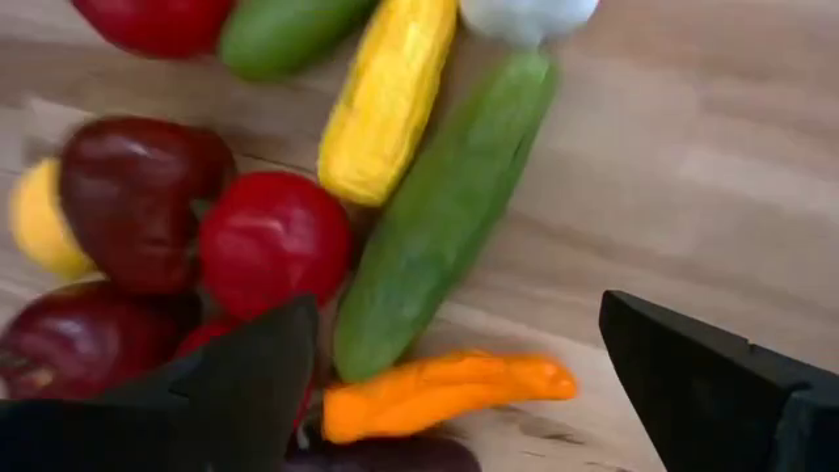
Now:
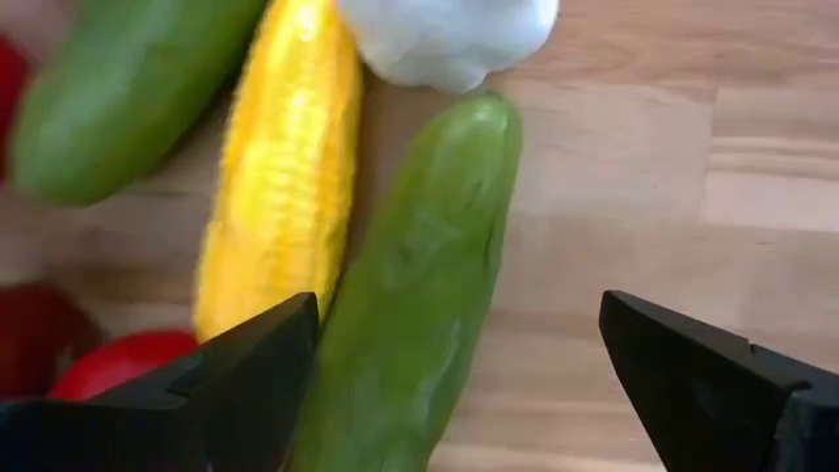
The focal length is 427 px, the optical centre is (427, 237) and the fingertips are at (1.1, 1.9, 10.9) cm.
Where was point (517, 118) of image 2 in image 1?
[552, 69]
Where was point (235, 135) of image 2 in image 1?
[366, 47]
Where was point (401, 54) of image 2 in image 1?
[488, 10]
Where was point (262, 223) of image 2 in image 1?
[374, 108]
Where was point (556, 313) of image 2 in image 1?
[555, 224]
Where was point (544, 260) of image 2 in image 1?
[554, 182]
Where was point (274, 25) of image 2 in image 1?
out of view
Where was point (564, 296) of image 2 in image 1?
[563, 212]
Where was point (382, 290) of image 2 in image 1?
[441, 168]
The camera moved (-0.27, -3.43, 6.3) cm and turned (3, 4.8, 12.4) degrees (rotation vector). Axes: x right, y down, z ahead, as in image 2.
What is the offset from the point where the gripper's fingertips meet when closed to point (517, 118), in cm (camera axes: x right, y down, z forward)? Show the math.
In image 1: (552, 69)
Lens distortion: small
Without the rotation = (552, 69) rotated by (-3, -4.8, -12.4) degrees = (477, 79)
Shift in x = 477 − 517 = -40 px
Pixels from centre = 477 − 427 = 50 px
Depth = (focal length × move right − pixels from centre × move ahead) / shift = (427 × (-0.27) − 50 × 6.3) / (-40) = (-115.29 − 315) / (-40) = -430.29 / (-40) = 10.8 cm
Right of the camera = (x − centre x) × depth / focal length = (517 − 427) × 10.8 / 427 = 2.3 cm
Down from the camera = (y − centre y) × depth / focal length = (118 − 237) × 10.8 / 427 = -3.0 cm
From the fingertips = (right, down, depth) − fingertips = (2.3, -3.0, 10.8) − (1.1, 1.9, 10.9) = (1.2, -4.9, -0.1) cm
Is that point where the fingertips would close? no
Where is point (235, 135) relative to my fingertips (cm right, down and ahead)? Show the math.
In image 1: (366, 47)
Lens distortion: small
Without the rotation = (366, 47) rotated by (-3, -4.8, -12.4) degrees = (294, 91)
Shift in x = 294 − 235 = 59 px
Pixels from centre = 294 − 427 = -133 px
Depth = (focal length × move right − pixels from centre × move ahead) / shift = (427 × (-0.27) − (-133) × 6.3) / 59 = (-115.29 − (-837.9)) / 59 = 722.61 / 59 = 12.2 cm
Right of the camera = (x − centre x) × depth / focal length = (235 − 427) × 12.2 / 427 = -5.5 cm
Down from the camera = (y − centre y) × depth / focal length = (135 − 237) × 12.2 / 427 = -2.9 cm
From the fingertips = (right, down, depth) − fingertips = (-5.5, -2.9, 12.2) − (1.1, 1.9, 10.9) = (-6.6, -4.8, 1.3) cm
Is that point where the fingertips would close? no
